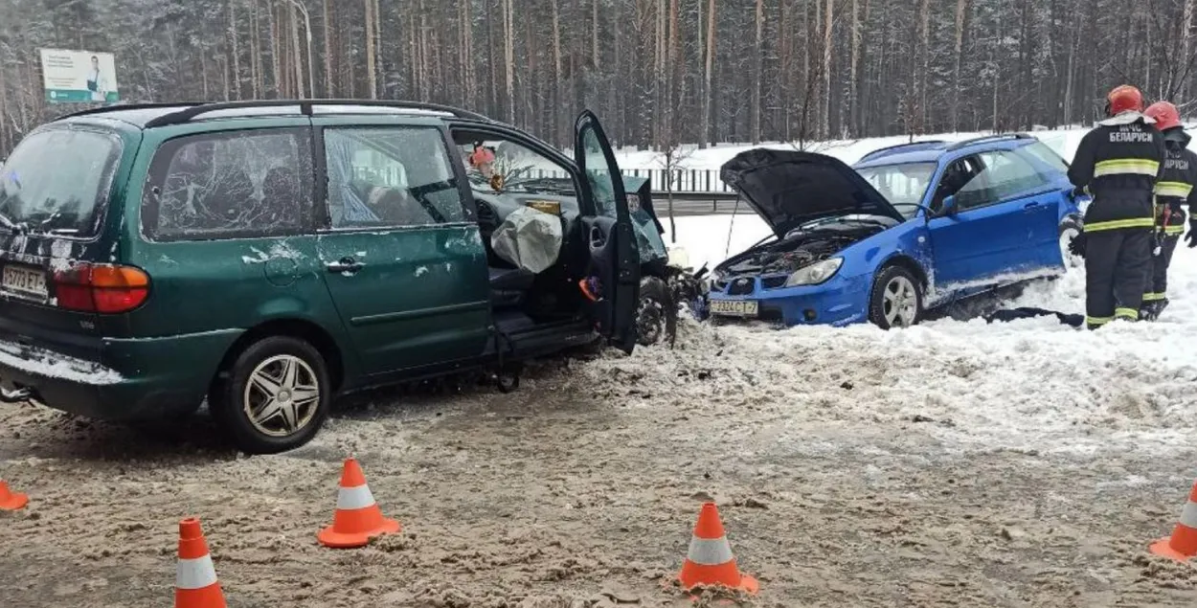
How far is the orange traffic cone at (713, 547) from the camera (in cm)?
301.0
